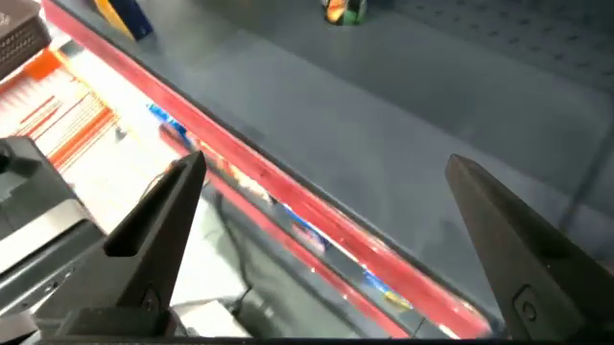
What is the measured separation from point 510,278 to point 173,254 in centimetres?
9.5

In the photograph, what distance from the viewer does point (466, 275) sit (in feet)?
0.933

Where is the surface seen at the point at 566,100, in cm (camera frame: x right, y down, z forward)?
(29.6, -8.3, 35.7)

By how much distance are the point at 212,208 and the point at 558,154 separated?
1.171 meters

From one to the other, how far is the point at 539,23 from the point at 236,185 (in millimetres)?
627

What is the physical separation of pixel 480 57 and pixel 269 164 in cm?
29.4

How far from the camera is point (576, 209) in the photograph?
300mm

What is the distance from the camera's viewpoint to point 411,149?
341mm

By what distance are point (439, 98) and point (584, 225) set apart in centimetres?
18.7

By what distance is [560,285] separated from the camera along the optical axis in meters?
0.069

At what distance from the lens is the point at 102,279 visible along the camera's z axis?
0.069 m

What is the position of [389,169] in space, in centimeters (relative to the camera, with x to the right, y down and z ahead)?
(8.8, -0.3, 33.3)

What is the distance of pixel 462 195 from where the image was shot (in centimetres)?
11.2

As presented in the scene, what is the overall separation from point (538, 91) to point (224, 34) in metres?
0.410

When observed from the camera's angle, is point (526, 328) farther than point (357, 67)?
No

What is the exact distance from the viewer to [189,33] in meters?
0.456

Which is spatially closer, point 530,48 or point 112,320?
point 112,320

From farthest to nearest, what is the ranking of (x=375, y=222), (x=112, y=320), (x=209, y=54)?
1. (x=209, y=54)
2. (x=375, y=222)
3. (x=112, y=320)

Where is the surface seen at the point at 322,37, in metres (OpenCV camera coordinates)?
(0.022, -0.183, 0.426)

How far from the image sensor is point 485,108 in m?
0.357

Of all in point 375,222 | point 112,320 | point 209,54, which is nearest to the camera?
point 112,320

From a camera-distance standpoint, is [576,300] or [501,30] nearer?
[576,300]

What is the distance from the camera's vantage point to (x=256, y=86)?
0.397m
